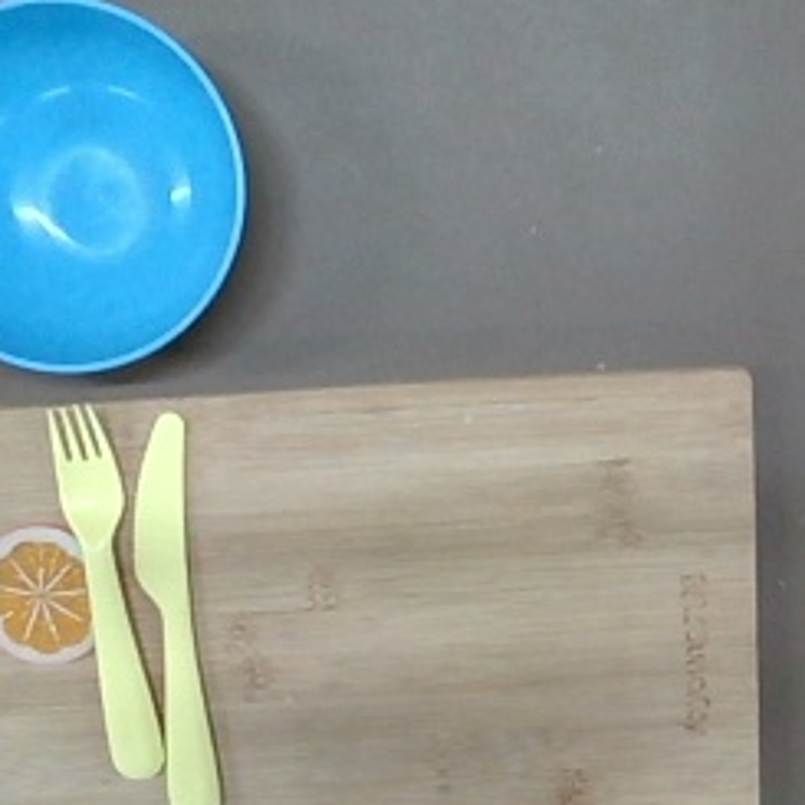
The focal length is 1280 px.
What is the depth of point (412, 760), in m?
0.539
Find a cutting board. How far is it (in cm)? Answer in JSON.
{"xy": [478, 593], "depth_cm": 52.7}
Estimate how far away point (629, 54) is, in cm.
50.8
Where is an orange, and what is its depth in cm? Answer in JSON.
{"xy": [31, 573], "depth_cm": 52.2}
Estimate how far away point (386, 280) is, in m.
0.522
